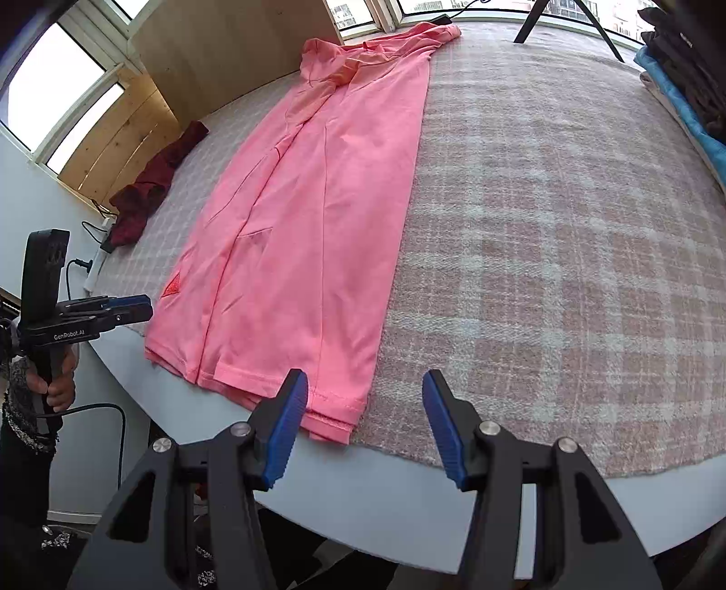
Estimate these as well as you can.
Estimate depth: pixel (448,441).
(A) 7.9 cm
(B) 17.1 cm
(A) 7.9 cm
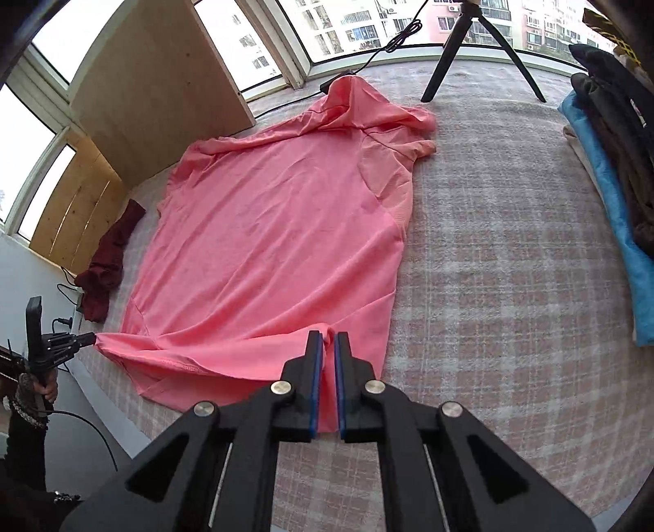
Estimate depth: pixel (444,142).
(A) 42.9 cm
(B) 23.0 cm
(B) 23.0 cm
